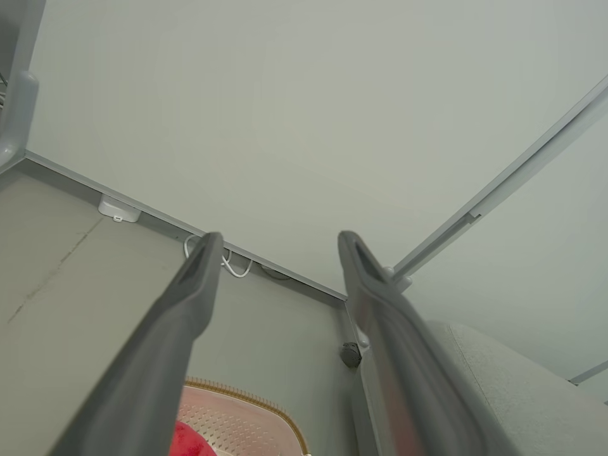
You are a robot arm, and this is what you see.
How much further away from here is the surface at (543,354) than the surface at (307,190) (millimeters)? 511
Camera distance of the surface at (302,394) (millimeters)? 716
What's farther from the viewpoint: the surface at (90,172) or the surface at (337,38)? surface at (90,172)
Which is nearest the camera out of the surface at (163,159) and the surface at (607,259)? surface at (163,159)
